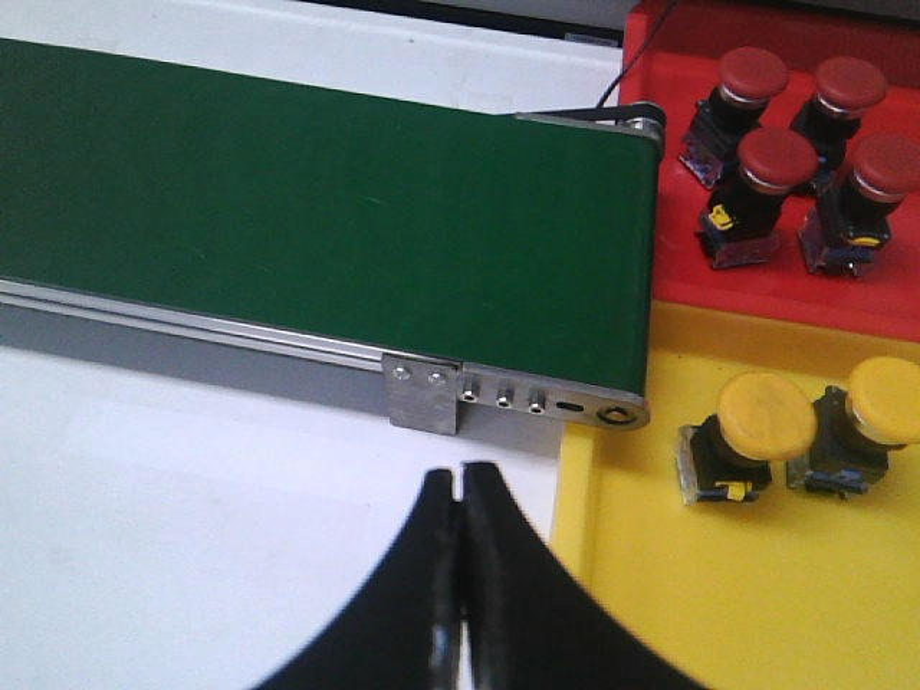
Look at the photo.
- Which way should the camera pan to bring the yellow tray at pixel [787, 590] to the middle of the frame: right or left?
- right
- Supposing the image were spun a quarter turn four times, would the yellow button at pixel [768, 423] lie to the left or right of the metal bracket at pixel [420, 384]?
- right
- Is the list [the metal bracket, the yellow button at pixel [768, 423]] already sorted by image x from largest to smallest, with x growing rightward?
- no
